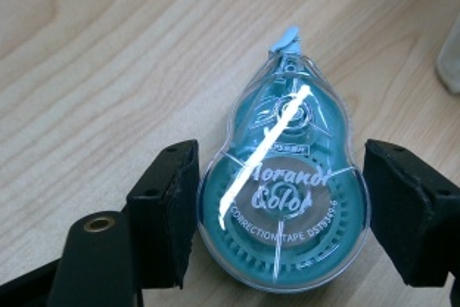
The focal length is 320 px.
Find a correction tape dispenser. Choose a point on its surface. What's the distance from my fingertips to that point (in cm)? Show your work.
Where the fingertips would meet: pixel (273, 158), depth: about 10.8 cm
Correction tape dispenser: pixel (283, 210), depth: about 8.6 cm
Ahead = object depth - fingertip depth = 8.6 - 10.8 = -2.2 cm
Right of the fingertips: about 0.2 cm
Down from the fingertips: about 1.5 cm
Straight-line distance = sqrt(ahead^2 + right^2 + down^2) = sqrt((-2.2)^2 + 0.2^2 + 1.5^2) = 2.7 cm
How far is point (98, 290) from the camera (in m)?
0.05
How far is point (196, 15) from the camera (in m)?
0.14
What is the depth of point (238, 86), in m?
0.13
